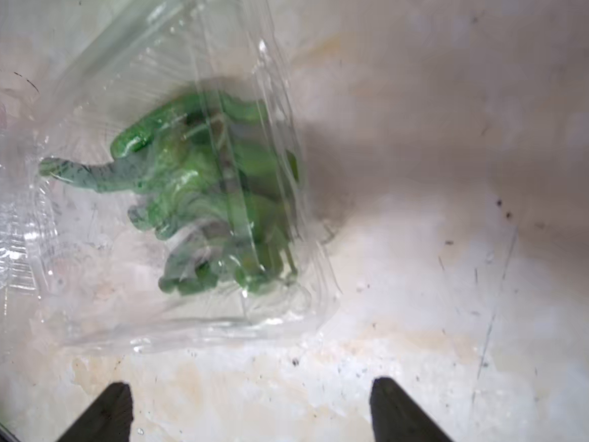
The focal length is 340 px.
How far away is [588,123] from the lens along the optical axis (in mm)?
136

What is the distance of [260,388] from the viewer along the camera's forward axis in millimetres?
205

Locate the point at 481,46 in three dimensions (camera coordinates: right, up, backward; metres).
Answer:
(0.071, 0.064, -0.146)

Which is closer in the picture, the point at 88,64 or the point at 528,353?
the point at 528,353

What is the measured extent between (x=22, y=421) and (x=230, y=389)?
32.1 cm

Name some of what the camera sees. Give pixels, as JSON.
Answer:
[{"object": "open clear container", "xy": [178, 317]}]

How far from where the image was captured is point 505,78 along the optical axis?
143 millimetres

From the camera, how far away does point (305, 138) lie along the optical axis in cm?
17.7

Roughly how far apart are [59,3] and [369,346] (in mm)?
329

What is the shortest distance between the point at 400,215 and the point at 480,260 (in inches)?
1.37

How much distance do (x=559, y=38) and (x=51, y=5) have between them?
1.108 feet

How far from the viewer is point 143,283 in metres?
0.240

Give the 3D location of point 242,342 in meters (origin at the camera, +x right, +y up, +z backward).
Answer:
(-0.033, -0.070, -0.208)

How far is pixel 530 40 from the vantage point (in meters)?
0.139

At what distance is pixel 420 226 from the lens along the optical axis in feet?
0.527

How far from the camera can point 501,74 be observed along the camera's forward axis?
0.144 metres

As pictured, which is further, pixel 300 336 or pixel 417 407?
pixel 300 336
